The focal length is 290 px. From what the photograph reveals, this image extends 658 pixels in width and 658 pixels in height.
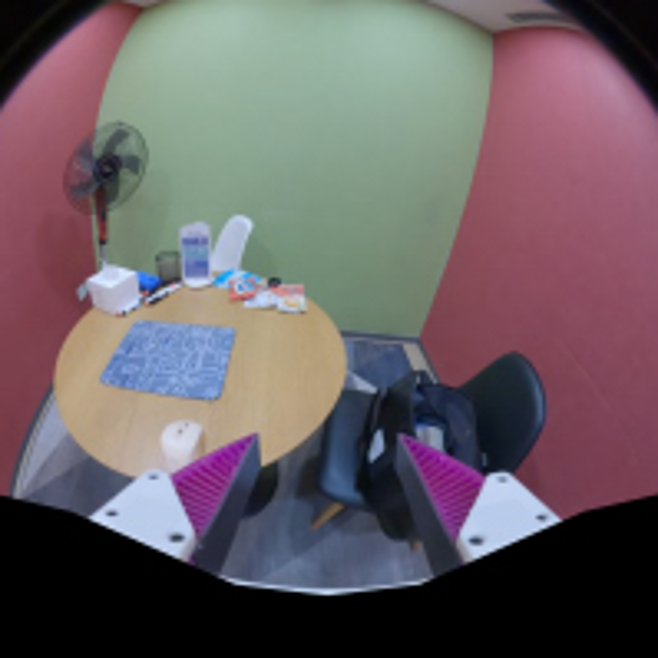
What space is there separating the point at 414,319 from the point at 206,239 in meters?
1.60

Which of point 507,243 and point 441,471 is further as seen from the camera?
point 507,243

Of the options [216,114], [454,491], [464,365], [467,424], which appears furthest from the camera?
[464,365]

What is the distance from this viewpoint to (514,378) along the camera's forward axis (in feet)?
2.30

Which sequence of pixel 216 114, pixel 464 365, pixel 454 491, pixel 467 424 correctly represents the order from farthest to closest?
pixel 464 365 > pixel 216 114 > pixel 467 424 > pixel 454 491

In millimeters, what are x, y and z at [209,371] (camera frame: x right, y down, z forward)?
(-258, 92, 586)

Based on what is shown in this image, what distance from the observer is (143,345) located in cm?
60.5

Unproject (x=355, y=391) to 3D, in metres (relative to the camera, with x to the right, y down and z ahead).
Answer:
(0.096, 0.226, 1.027)

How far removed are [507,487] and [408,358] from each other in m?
2.00

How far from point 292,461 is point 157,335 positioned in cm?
85.3

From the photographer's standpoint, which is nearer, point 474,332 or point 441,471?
point 441,471

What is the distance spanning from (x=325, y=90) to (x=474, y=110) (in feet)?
2.95

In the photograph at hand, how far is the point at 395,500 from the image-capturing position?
0.55m

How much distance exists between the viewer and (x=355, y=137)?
51.23 inches

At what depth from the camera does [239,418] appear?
51.0 cm

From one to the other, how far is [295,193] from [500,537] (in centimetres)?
164.8

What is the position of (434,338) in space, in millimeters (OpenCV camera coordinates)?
(734, 67, 1918)

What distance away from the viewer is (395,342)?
7.031 ft

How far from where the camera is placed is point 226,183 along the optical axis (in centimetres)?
138.4

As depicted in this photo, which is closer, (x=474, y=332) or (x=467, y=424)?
(x=467, y=424)

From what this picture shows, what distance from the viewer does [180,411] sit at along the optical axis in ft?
1.60

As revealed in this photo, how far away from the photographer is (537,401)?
1.917 feet

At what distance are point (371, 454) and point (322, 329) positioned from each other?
36.4 centimetres
